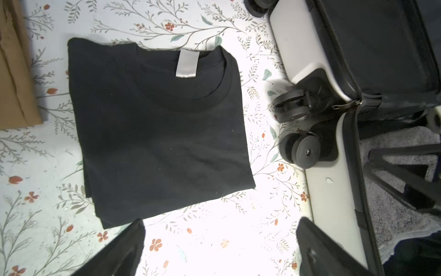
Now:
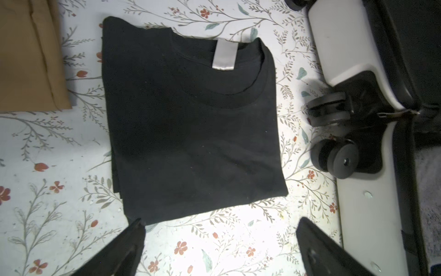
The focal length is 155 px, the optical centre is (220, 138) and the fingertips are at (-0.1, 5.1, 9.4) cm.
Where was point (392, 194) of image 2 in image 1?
[345, 178]
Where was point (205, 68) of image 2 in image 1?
[169, 77]
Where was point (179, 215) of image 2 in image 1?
[151, 214]
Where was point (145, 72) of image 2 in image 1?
[110, 85]
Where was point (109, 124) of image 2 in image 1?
[78, 135]
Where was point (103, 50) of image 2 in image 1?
[69, 68]
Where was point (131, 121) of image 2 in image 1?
[98, 130]
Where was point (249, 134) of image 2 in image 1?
[215, 134]
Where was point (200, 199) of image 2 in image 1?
[171, 197]
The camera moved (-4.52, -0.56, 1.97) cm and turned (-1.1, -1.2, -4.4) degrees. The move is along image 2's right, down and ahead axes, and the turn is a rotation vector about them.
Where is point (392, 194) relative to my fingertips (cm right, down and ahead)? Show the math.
In image 1: (345, 178)
Lens distortion: small
Corrected for the turn = (345, 178) rotated by (1.1, 1.2, 4.4) degrees = (346, 185)
Parallax in x = 346 - 392 = -46 px
Pixels from centre = 346 - 220 = 126 px
Depth = (focal length * move right - pixels from centre * move ahead) / parallax = (155 * (-4.52) - 126 * 1.97) / (-46) = (-700.6 - 248.22) / (-46) = -948.82 / (-46) = 20.6 cm
Right of the camera ≈ 23.0 cm
Down from the camera ≈ 7.0 cm
From the fingertips = (right, down, depth) - fingertips = (23.0, 7.0, 20.6) - (-0.1, 5.1, 9.4) = (23.1, 1.9, 11.2) cm
If I closed now, would that point be between the fingertips? no
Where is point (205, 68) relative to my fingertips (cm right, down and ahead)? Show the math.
In image 1: (169, 77)
Lens distortion: small
Corrected for the turn = (169, 77) rotated by (1.1, 1.2, 4.4) degrees = (177, 70)
Parallax in x = 177 - 205 = -28 px
Pixels from centre = 177 - 220 = -43 px
Depth = (focal length * move right - pixels from centre * move ahead) / parallax = (155 * (-4.52) - (-43) * 1.97) / (-28) = (-700.6 - (-84.71)) / (-28) = -615.89 / (-28) = 22.0 cm
Right of the camera ≈ -2.1 cm
Down from the camera ≈ -9.3 cm
From the fingertips = (right, down, depth) - fingertips = (-2.1, -9.3, 22.0) - (-0.1, 5.1, 9.4) = (-2.0, -14.4, 12.6) cm
If I closed now, would that point be between the fingertips? no
